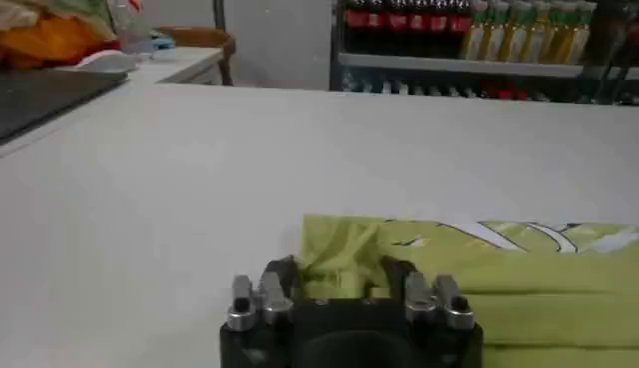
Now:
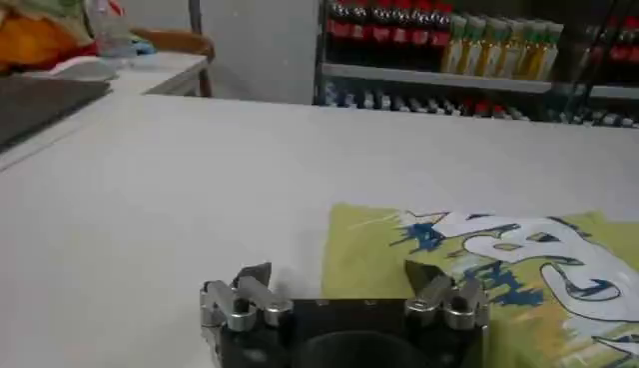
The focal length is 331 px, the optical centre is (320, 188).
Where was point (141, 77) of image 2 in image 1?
[158, 68]
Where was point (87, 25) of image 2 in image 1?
[111, 23]
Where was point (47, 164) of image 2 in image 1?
[61, 143]
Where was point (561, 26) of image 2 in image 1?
[594, 5]
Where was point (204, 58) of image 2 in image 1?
[219, 50]
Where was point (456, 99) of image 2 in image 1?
[479, 87]
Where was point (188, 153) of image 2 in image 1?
[187, 133]
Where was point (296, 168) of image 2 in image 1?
[286, 146]
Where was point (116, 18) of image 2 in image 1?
[136, 15]
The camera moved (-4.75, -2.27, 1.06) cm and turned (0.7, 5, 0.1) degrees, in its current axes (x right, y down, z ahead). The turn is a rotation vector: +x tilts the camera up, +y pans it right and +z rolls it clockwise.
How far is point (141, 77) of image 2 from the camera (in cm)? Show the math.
Same point in image 1: (158, 68)
Lens distortion: small
With the camera's turn undone = (158, 68) rotated by (-0.7, -5, -0.1) degrees = (121, 67)
Disparity in x = 121 - 141 = -20 px
Pixels from centre = 121 - 320 = -199 px
Depth = (focal length × move right - pixels from centre × move ahead) / disparity = (331 × (-4.75) - (-199) × 1.06) / (-20) = (-1572.25 - (-210.94)) / (-20) = -1361.31 / (-20) = 68.1 cm
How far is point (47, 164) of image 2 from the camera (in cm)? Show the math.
Same point in image 1: (61, 143)
Lens distortion: small
With the camera's turn undone = (61, 143) rotated by (-0.7, -5, -0.1) degrees = (11, 144)
Disparity in x = 11 - 47 = -36 px
Pixels from centre = 11 - 320 = -309 px
Depth = (focal length × move right - pixels from centre × move ahead) / disparity = (331 × (-4.75) - (-309) × 1.06) / (-36) = (-1572.25 - (-327.54)) / (-36) = -1244.71 / (-36) = 34.6 cm
